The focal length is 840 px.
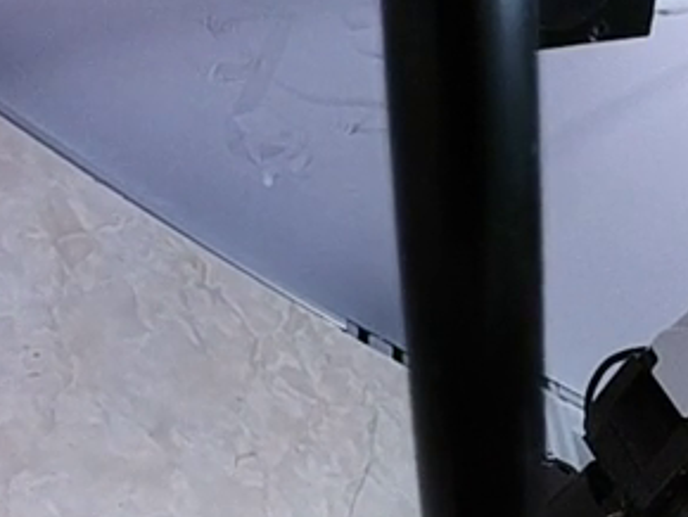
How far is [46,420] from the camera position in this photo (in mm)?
356

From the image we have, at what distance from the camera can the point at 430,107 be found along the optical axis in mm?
41

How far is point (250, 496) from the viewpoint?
1.295ft

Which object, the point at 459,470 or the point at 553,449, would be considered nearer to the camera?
the point at 459,470

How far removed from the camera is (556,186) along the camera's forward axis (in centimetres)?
59.6

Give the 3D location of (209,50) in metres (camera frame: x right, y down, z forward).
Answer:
(-0.094, -0.140, 0.561)

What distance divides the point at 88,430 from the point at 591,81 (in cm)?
39.9

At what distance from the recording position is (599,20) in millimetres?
190

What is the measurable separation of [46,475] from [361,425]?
208 millimetres

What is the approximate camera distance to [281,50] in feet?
1.835

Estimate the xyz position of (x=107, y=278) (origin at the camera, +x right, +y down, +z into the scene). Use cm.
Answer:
(-13.2, 1.3, 45.9)

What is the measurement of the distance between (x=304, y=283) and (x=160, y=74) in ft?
0.625

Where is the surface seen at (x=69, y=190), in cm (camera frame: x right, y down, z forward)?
(-16.8, -3.8, 49.5)

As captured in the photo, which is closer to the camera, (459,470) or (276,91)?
(459,470)

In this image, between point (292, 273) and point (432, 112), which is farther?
point (292, 273)

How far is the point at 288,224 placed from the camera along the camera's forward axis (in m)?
0.620

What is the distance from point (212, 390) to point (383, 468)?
108mm

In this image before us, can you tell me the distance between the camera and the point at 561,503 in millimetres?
450

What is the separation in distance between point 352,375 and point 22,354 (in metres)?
0.218

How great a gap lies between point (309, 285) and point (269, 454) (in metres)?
0.231

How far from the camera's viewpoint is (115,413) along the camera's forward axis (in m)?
0.386
